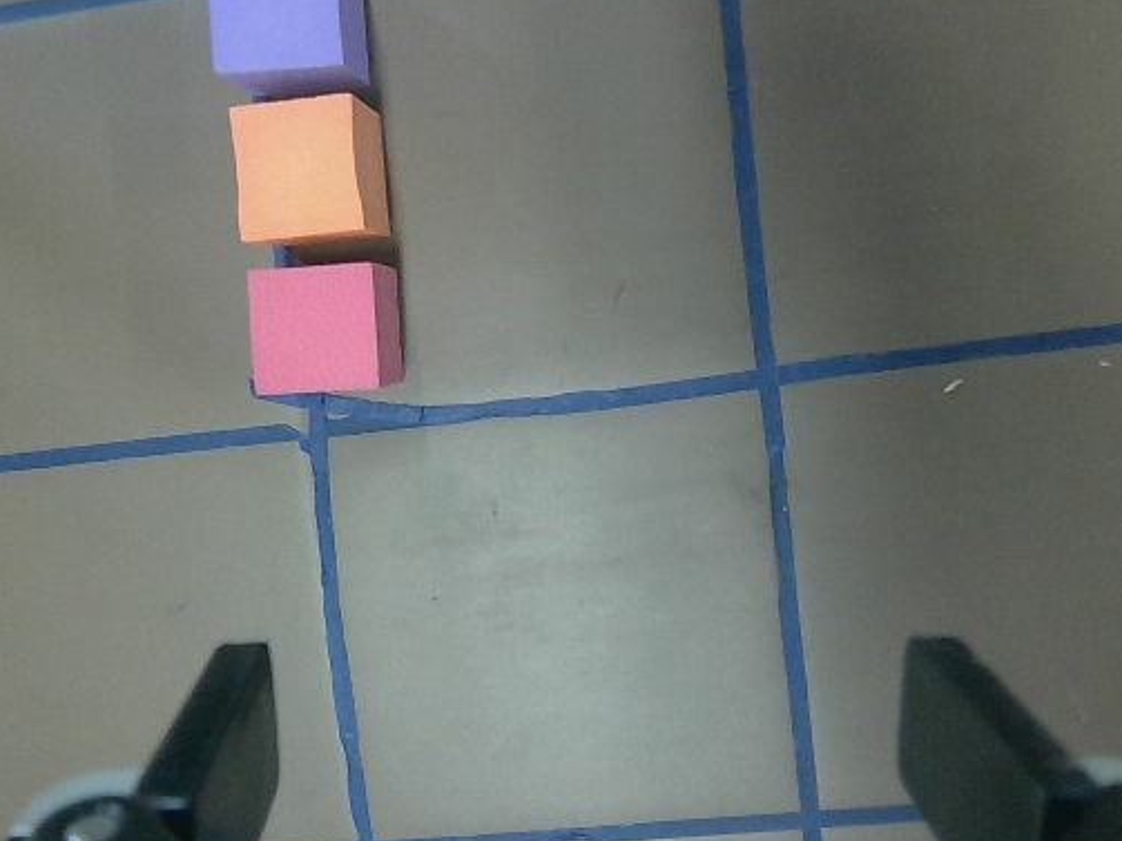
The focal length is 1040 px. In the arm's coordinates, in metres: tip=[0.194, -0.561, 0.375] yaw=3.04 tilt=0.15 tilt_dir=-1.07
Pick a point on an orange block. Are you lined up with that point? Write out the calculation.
Orange block: at (308, 157)
Where the gripper would land: (615, 412)
Offset right in the image ≈ -0.138 m
Offset up in the image ≈ 0.124 m
Image right, in the arm's axes = (cos(yaw), sin(yaw)) = (cos(3.04), sin(3.04)) = (-0.995, 0.101)
Image up, in the arm's axes = (-sin(yaw), cos(yaw)) = (-0.101, -0.995)
Move = offset right × image right + offset up × image up = -0.138 × (-0.995, 0.101) + 0.124 × (-0.101, -0.995) = (0.125, -0.137) m
Target = tip + move = (0.194, -0.561) + (0.125, -0.137) = (0.319, -0.698) m
Length of the move = √(0.125² + (-0.137)²) = 0.185 m
Lined up (within 0.02 m)? 0.185 ≥ 0.02, so no
